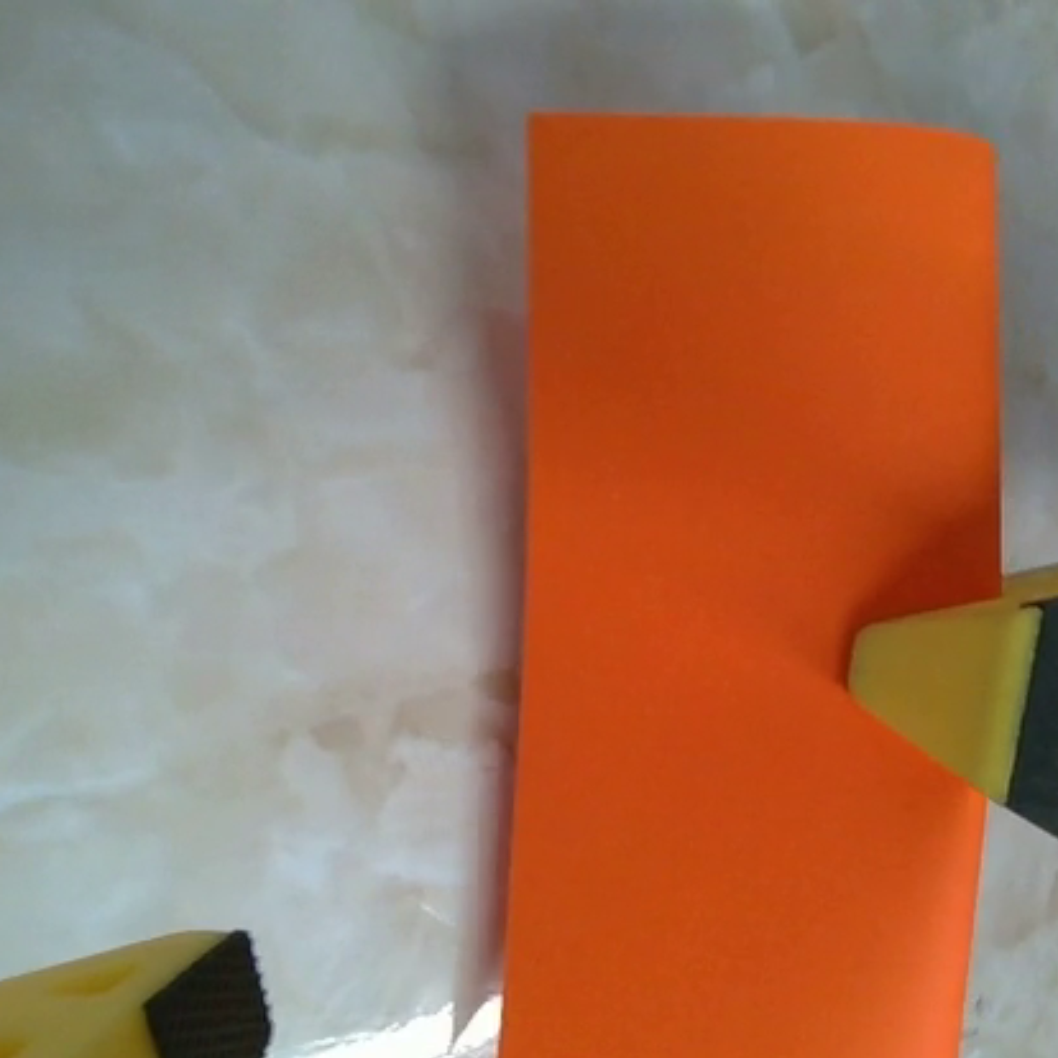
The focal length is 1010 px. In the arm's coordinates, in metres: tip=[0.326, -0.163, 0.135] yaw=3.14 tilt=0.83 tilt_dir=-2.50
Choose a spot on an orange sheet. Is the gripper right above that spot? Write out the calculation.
Orange sheet: at (765, 300)
Where the gripper would land: (239, 807)
Error right in the image ~ 0.078 m
Error up in the image ~ 0.096 m
Image right, in the arm's axes = (cos(yaw), sin(yaw)) = (cos(3.14), sin(3.14)) = (-1.000, 0.002)
Image up, in the arm's axes = (-sin(yaw), cos(yaw)) = (-0.002, -1.000)
Move = error right * image right + error up * image up = 0.078 * (-1.000, 0.002) + 0.096 * (-0.002, -1.000) = (-0.078, -0.096) m
Goal = tip + move = (0.326, -0.163) + (-0.078, -0.096) = (0.248, -0.259) m
Distance to move = sqrt((-0.078)**2 + (-0.096)**2) = 0.124 m
Lined up (within 0.02 m)? 0.124 >= 0.02, so no
